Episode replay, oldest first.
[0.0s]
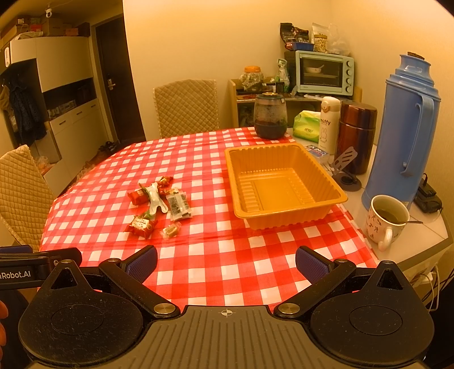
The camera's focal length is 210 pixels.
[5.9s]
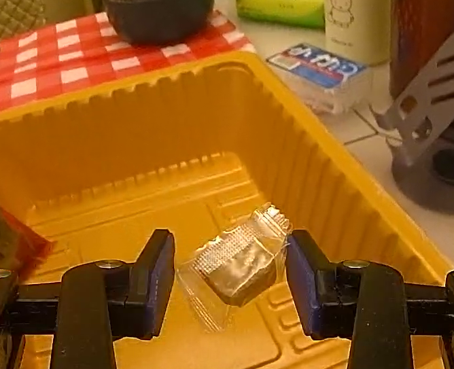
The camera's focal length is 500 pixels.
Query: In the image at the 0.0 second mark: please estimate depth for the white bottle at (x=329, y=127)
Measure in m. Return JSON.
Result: {"answer_m": 0.581}
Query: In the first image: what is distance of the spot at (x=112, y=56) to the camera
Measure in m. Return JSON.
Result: {"answer_m": 2.398}
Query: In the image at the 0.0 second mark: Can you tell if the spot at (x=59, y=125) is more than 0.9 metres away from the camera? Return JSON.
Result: {"answer": true}
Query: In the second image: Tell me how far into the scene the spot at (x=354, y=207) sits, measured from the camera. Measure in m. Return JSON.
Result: {"answer_m": 0.234}
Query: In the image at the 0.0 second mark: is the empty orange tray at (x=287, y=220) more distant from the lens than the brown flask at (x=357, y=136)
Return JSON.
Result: {"answer": false}
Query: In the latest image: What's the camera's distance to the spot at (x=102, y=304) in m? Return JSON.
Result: {"answer_m": 0.083}
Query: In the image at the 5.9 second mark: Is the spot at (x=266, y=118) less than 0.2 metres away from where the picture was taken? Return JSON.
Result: {"answer": false}
